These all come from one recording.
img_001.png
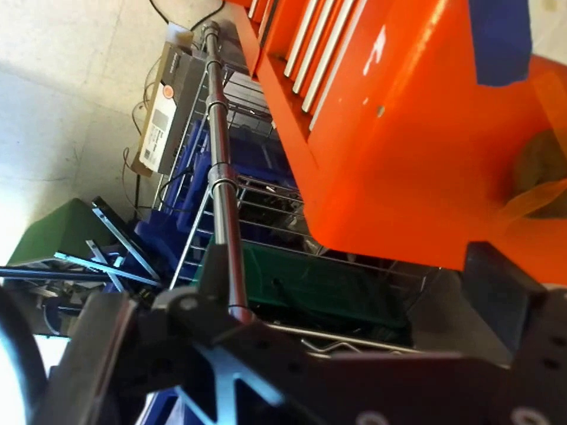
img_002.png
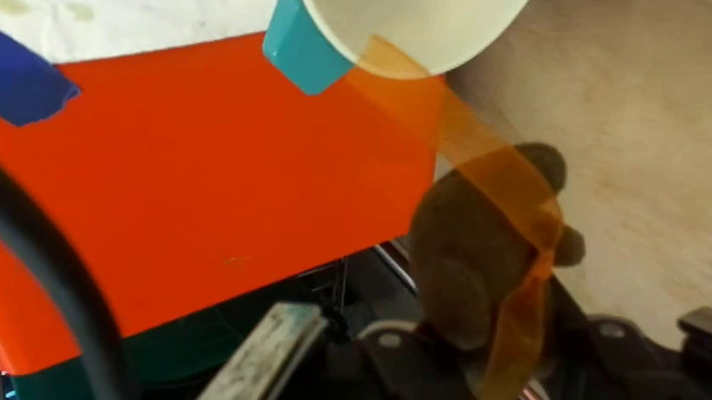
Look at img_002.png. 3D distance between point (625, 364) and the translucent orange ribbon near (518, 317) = 1 in
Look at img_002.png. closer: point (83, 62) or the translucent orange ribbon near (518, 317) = The translucent orange ribbon near (518, 317)
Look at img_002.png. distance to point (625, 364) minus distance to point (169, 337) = -18 in
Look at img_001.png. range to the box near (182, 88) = 40 in
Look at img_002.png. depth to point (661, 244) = 14 in
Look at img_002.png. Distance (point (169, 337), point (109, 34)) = 14 in
